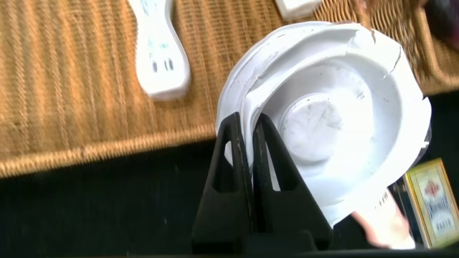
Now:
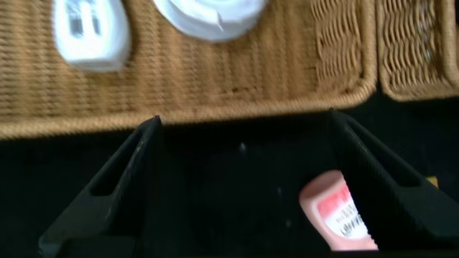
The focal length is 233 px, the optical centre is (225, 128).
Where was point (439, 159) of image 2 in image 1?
[440, 144]
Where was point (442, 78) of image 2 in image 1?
[430, 77]
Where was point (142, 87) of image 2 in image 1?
[197, 108]
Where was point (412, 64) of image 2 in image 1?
hidden
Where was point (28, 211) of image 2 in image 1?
[116, 218]
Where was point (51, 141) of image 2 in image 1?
[129, 158]
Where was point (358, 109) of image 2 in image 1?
hidden
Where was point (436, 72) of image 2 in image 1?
[424, 73]
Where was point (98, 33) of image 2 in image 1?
[172, 69]
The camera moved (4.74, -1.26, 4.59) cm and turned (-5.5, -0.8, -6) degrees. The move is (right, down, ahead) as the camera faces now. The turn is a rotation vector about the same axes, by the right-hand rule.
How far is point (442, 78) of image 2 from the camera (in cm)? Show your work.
Match in image 1: (430, 77)
Lens distortion: small
Without the rotation = (430, 77) rotated by (5.5, 0.8, 6) degrees = (446, 75)
Disparity in x = 446 - 442 = 4 px, too small to triangulate
Depth: about 19.8 cm
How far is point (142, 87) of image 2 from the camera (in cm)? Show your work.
Match in image 1: (197, 108)
Lens distortion: small
Without the rotation = (197, 108) rotated by (5.5, 0.8, 6) degrees = (203, 83)
Disparity in x = 203 - 142 = 61 px
Pixels from centre = 203 - 225 = -22 px
Depth = (focal length * move right - pixels from centre * move ahead) / disparity = (233 * 4.74 - (-22) * 4.59) / 61 = (1104.42 - (-100.98)) / 61 = 1205.4 / 61 = 19.8 cm
